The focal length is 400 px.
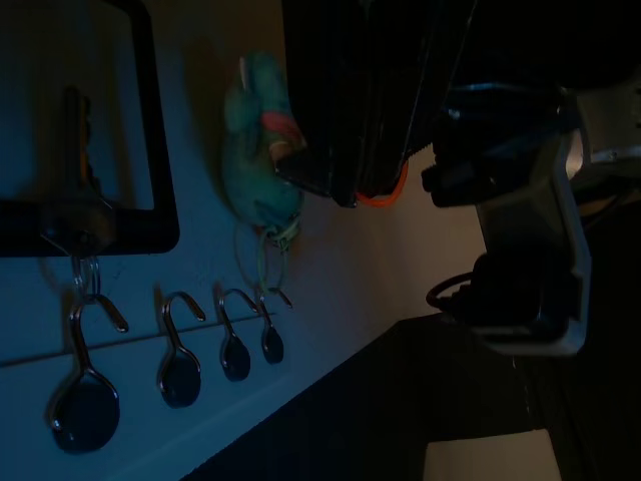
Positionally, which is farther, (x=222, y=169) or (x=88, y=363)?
(x=222, y=169)

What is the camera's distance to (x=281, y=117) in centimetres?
21.3

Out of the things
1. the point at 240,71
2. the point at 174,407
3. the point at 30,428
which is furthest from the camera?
the point at 240,71

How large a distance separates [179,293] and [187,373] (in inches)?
1.28

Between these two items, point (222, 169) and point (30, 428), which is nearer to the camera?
point (30, 428)

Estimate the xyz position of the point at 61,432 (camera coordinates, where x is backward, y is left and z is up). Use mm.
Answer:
(-105, 68, -49)

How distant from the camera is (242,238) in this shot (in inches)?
9.00

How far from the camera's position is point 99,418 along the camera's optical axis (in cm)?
11.5

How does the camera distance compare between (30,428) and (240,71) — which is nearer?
(30,428)

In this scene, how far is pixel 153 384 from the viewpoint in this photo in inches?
5.48

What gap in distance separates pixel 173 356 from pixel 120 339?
0.025 m

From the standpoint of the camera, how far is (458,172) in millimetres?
180

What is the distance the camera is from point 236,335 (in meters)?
0.196

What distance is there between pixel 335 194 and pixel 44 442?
0.098m

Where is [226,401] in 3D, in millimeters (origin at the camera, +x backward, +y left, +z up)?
(-176, 40, -67)

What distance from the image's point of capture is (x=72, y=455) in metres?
0.107

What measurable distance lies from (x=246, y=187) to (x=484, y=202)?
120 millimetres

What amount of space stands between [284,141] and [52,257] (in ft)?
0.427

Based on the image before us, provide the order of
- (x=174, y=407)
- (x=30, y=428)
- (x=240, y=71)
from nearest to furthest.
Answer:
(x=30, y=428) < (x=174, y=407) < (x=240, y=71)

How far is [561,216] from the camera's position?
0.174m

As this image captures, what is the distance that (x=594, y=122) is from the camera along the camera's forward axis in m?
0.211

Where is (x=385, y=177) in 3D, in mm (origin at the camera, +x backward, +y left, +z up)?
(-93, -16, 17)

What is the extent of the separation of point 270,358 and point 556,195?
0.536ft
